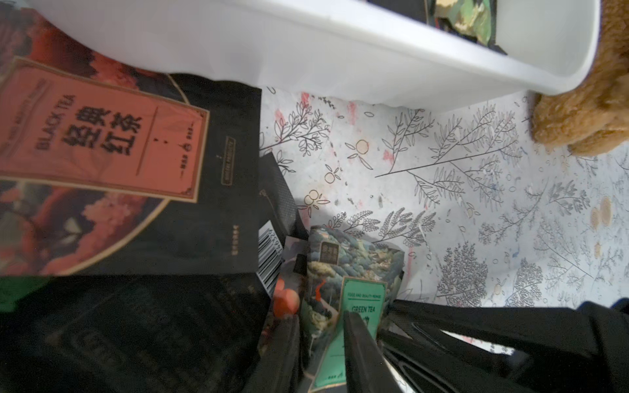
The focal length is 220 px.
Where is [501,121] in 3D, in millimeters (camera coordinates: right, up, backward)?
(161, 63, -194)

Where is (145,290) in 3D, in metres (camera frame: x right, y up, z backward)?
(-0.053, -0.027, -0.068)

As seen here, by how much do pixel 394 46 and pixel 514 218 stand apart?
0.730ft

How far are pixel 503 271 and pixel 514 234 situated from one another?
0.03m

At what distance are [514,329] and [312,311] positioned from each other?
0.287ft

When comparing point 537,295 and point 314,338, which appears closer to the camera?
point 314,338

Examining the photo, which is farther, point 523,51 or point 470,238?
point 470,238

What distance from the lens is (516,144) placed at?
205mm

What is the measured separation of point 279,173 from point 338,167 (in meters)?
0.04

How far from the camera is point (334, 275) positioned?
10.4 centimetres

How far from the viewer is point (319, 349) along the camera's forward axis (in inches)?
3.77

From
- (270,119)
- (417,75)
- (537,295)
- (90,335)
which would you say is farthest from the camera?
(537,295)

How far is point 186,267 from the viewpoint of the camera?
0.07 metres

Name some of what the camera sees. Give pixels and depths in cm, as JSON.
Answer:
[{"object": "box wall", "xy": [340, 51], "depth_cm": 6.7}, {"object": "green-labelled tea bag", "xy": [360, 295], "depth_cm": 11.1}, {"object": "red-labelled black tea bag", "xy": [102, 136], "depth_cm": 6.8}]

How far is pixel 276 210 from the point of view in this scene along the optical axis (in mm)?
103

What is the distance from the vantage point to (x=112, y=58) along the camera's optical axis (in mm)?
74

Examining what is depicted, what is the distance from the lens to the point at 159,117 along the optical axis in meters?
0.08

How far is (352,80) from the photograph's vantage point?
91 mm
